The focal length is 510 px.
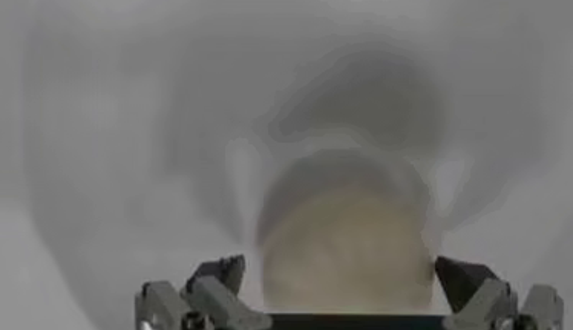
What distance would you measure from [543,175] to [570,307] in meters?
0.07

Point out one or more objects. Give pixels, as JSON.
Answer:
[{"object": "bun", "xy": [340, 243]}]

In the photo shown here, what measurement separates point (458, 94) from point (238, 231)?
127 mm

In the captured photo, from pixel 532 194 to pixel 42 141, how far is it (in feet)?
0.77

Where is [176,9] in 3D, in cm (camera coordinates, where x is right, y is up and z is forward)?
(-5.1, 7.2, 23.7)

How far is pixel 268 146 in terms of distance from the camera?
246mm

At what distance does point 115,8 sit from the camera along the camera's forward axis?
0.23 metres

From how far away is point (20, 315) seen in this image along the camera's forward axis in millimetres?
252

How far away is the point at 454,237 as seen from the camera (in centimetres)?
25.1

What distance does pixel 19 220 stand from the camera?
250 millimetres

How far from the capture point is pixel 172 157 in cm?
24.3

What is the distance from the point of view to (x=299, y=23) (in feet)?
0.80

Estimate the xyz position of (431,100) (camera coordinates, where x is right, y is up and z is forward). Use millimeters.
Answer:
(72, 32, 247)

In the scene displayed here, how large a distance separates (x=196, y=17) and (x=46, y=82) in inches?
2.82

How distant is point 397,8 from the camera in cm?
24.3
